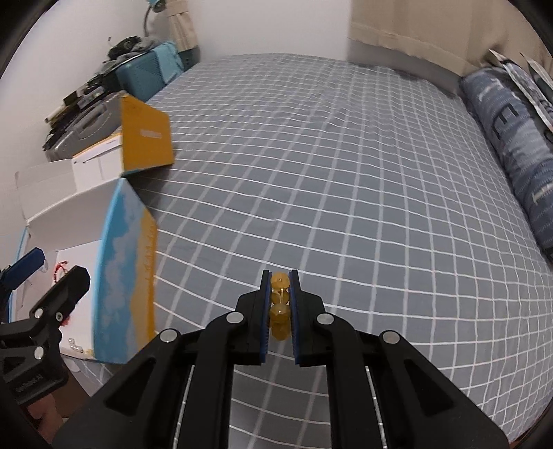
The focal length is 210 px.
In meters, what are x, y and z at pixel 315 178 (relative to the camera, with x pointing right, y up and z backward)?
(0.060, 0.086, -0.382)

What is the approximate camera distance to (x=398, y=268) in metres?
0.268

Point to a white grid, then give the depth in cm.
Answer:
(328,173), 39.1 cm

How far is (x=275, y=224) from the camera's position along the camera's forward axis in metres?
0.321

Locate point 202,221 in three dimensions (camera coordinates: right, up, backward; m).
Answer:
(-0.129, 0.005, -0.325)

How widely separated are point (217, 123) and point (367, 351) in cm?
61.6

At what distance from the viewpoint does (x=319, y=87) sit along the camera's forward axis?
0.658m

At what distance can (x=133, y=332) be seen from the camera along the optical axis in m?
0.180

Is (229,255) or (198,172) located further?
(198,172)

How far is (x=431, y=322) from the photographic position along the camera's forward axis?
0.215m

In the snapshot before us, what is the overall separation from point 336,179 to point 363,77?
658 mm

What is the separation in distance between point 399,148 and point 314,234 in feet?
1.160

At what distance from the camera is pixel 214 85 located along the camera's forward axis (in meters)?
0.717

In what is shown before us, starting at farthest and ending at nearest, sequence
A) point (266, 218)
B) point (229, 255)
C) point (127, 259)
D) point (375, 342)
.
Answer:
point (266, 218) → point (229, 255) → point (127, 259) → point (375, 342)

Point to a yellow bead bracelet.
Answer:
[279,304]

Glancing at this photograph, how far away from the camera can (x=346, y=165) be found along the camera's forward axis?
15.94 inches

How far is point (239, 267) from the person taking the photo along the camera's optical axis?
0.279 metres

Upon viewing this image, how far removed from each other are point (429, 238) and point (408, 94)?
26.57 inches

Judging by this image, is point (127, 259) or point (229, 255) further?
point (229, 255)
